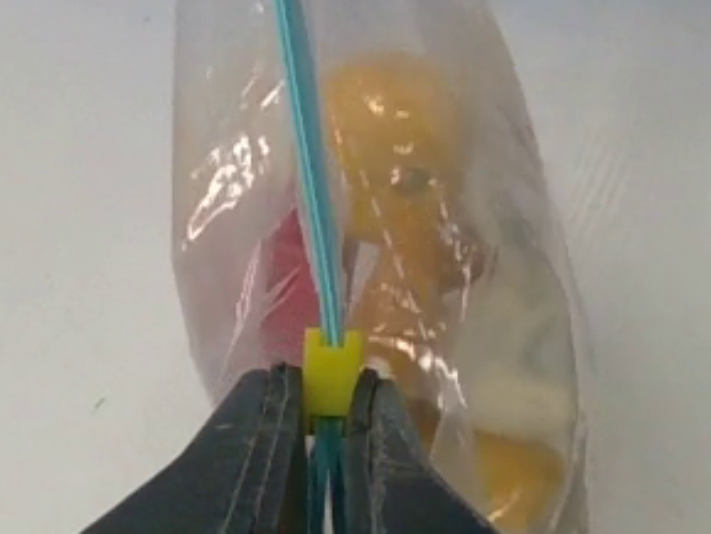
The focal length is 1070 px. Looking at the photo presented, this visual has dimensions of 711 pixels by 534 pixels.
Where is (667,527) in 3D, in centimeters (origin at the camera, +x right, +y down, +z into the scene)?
(11.7, 9.7, 39.6)

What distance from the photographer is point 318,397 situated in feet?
0.45

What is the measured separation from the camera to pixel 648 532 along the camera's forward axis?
39.6 centimetres

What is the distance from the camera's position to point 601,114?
47.7 cm

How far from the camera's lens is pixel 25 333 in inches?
19.23

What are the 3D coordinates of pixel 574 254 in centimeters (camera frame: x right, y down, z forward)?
(9.2, -0.5, 45.1)

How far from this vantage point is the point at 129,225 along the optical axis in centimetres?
50.3

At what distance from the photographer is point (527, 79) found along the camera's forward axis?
493 millimetres

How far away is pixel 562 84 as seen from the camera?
0.49m

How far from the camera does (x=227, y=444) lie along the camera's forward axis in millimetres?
114

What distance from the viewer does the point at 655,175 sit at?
45.9 cm
